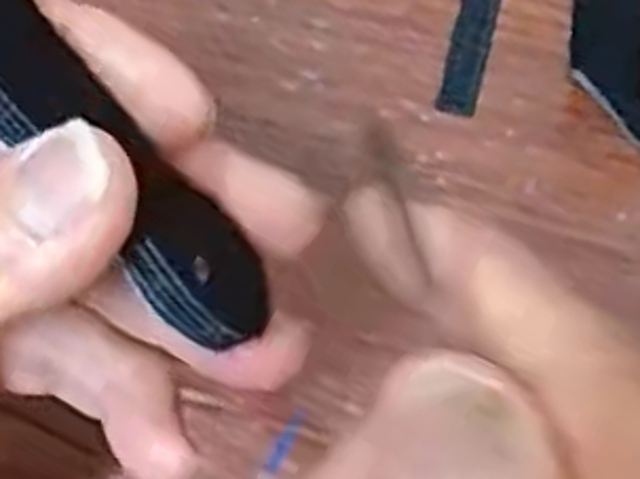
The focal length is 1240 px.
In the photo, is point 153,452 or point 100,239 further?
point 153,452

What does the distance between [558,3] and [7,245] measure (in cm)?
18.4

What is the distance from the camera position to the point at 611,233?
29.8cm

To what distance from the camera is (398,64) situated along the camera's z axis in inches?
12.24

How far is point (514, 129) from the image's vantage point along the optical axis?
30.6 cm

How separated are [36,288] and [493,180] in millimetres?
155

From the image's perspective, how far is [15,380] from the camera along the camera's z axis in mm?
220

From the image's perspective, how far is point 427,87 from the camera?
1.014ft

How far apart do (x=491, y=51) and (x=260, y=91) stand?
2.31 inches

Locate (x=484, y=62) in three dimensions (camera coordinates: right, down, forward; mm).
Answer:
(41, -45, 309)

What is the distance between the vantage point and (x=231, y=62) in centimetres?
30.8

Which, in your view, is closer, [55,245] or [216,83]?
[55,245]

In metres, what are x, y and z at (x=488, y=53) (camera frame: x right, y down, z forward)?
(0.043, -0.047, 0.309)

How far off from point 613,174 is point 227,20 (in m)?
0.104

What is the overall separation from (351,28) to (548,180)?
63mm

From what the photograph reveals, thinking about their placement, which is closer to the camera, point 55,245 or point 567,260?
point 55,245

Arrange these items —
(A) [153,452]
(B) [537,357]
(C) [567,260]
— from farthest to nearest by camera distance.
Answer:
(C) [567,260] > (A) [153,452] > (B) [537,357]

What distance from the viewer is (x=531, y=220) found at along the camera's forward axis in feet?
0.982

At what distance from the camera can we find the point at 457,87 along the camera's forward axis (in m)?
0.307

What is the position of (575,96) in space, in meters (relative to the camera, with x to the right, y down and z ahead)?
(0.064, -0.036, 0.304)

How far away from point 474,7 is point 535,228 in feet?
0.196

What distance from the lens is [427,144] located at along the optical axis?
30.5 centimetres

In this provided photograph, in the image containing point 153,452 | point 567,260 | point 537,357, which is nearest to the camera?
point 537,357
